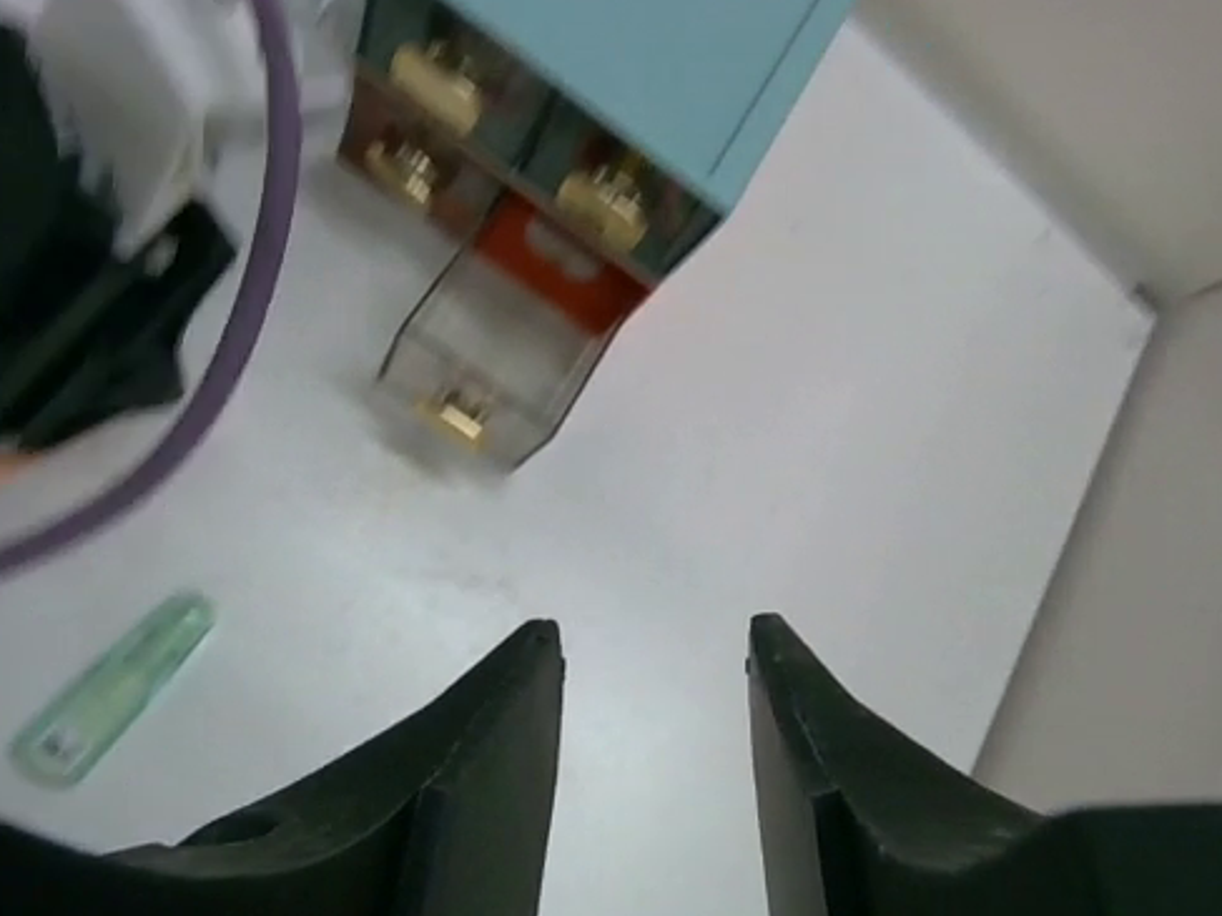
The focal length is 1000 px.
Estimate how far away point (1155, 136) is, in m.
0.65
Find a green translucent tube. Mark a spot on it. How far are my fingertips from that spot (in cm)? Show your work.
Where the fingertips would meet: at (655, 640), depth: about 14.9 cm
Green translucent tube: at (86, 718), depth: about 38.5 cm
Ahead = object depth - fingertip depth = 38.5 - 14.9 = 23.6 cm
Right of the fingertips: about -23.1 cm
Down from the fingertips: about 6.2 cm
Total distance = sqrt(ahead^2 + right^2 + down^2) = sqrt(23.6^2 + (-23.1)^2 + 6.2^2) = 33.6 cm
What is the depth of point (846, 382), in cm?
59.3
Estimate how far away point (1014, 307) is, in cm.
66.9
